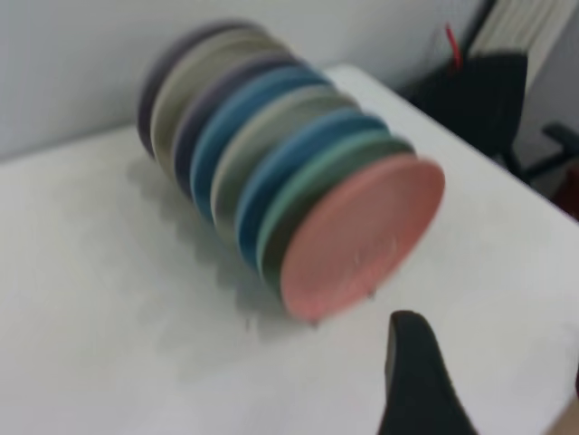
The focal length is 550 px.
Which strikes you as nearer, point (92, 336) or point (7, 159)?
point (92, 336)

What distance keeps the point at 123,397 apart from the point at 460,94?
1.055 metres

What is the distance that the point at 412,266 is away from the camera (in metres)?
0.610

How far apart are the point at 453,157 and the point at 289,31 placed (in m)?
0.292

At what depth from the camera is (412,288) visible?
0.585 m

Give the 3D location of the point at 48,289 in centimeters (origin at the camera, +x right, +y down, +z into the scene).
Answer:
(-22.0, 5.9, 49.7)

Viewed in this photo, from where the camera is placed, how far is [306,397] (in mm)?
468

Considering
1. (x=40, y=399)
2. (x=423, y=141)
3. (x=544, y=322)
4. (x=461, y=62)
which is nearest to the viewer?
(x=40, y=399)

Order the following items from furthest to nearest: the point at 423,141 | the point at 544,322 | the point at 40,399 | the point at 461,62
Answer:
the point at 461,62, the point at 423,141, the point at 544,322, the point at 40,399

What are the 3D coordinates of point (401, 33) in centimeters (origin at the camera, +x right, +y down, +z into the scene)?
(18.8, -33.8, 99.5)

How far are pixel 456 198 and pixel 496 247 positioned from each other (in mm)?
89

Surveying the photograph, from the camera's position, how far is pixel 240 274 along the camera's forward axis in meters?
0.558

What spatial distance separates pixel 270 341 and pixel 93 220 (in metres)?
0.224

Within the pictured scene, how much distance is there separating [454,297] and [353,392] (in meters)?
0.173

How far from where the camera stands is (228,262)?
0.567m

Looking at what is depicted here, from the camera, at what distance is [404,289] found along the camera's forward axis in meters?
0.582

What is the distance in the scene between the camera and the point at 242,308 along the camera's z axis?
1.726 feet

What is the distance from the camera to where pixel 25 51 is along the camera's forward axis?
0.541 m

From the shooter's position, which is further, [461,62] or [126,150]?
[461,62]

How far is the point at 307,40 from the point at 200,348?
51.5cm

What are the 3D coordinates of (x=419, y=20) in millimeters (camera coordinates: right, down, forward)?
(222, -366, 1005)

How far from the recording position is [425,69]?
115.5cm
